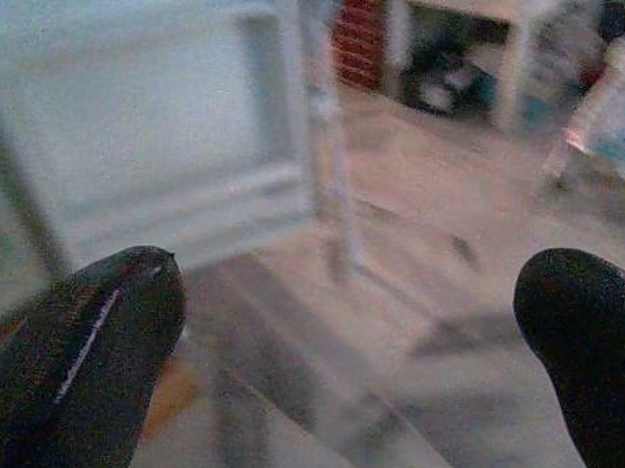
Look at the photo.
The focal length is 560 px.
Question: Is the spot at pixel (273,440) more than 390 mm from where the picture was taken?
Answer: Yes

Question: Give me the range from the camera to the spot at pixel (182,166). Tell me briefly.
Answer: It's roughly 780 mm from the lens.

Question: Depth check: which is nearer the camera, the spot at pixel (44,318) or the spot at pixel (438,273)? Tell me briefly.
Answer: The spot at pixel (44,318) is nearer the lens.

Question: Of the spot at pixel (465,261) and the spot at pixel (434,459), which one is farther from the camera? Tell me briefly.
Answer: Probably the spot at pixel (465,261).

